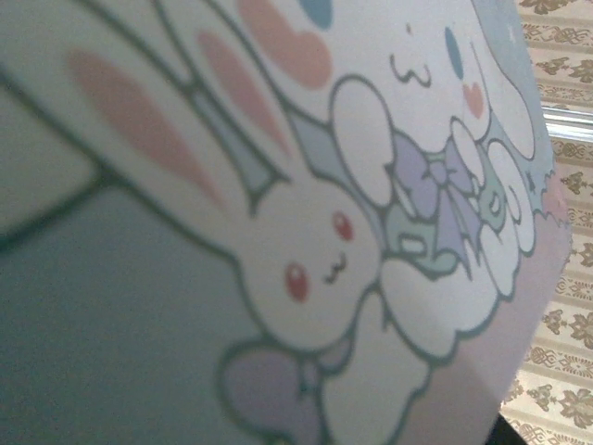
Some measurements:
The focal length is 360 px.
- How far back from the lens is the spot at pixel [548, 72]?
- 64.2 centimetres
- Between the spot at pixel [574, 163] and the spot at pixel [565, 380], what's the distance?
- 42.2 centimetres
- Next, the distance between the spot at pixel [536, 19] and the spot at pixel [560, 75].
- 15.5 centimetres
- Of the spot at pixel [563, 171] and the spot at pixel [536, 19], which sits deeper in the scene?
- the spot at pixel [563, 171]
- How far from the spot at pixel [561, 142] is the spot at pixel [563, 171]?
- 6.1 centimetres
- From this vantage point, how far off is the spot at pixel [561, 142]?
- 73.0 centimetres
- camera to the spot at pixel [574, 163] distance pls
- 71.9 centimetres
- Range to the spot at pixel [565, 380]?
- 67.1 centimetres
